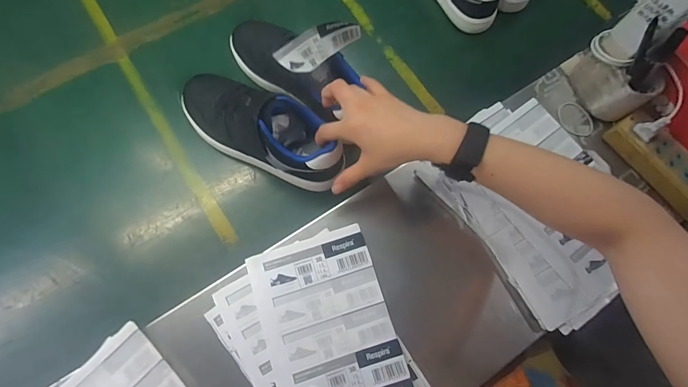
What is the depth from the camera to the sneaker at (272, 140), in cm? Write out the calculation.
Edges: (182, 91), (345, 165)
Physical size parallel to the image plane ≈ 22.5 cm
Apparent size = √((345 - 182)² + (165 - 91)²) = 179 px
Focal length ≈ 390 px
Depth = focal length · physical size / apparent size = 390 · 22.5 / 179 = 49.0 cm
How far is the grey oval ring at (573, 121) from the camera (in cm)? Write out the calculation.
Edges: (557, 119), (593, 119)
Physical size parallel to the image plane ≈ 5.1 cm
Apparent size = 593 - 557 = 36 px
Depth = focal length · physical size / apparent size = 390 · 5.1 / 36 = 55.2 cm
